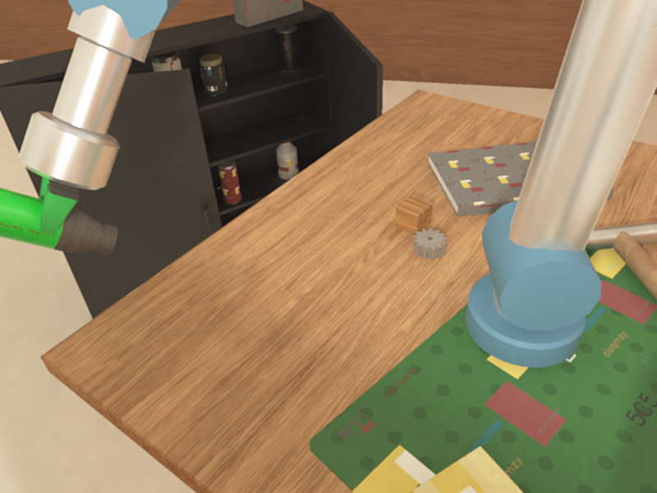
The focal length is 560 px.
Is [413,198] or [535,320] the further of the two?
[413,198]

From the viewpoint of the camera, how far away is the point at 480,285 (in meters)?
0.60

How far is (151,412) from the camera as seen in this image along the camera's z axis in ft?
1.76

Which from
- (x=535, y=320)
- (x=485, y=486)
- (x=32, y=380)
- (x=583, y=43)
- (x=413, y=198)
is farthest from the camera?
(x=32, y=380)

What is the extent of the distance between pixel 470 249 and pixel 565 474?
304 millimetres

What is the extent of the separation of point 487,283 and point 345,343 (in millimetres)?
168

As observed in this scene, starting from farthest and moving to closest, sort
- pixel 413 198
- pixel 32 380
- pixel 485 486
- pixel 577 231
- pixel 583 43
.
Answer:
1. pixel 32 380
2. pixel 413 198
3. pixel 577 231
4. pixel 485 486
5. pixel 583 43

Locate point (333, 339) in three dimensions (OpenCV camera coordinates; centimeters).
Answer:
(0.5, 10.1, 60.0)

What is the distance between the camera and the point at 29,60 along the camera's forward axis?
1353 mm

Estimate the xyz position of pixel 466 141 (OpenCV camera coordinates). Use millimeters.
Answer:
(230, -174, 926)

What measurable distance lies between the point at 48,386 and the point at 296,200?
126.7 centimetres

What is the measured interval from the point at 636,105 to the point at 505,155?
17.73 inches

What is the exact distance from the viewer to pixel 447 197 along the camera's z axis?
0.80 metres

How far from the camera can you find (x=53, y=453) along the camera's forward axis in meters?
1.50

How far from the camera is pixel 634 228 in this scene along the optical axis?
683 millimetres

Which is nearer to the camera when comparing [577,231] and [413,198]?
[577,231]

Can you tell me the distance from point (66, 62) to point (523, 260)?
1244 mm

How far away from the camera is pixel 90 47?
1.599 ft

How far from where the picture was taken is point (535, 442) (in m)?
0.49

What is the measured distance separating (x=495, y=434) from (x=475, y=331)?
110 millimetres

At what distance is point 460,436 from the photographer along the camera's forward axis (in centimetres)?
50.2

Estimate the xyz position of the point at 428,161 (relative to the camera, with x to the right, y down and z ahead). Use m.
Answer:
(0.158, -0.134, 0.880)

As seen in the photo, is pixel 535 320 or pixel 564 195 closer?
pixel 564 195
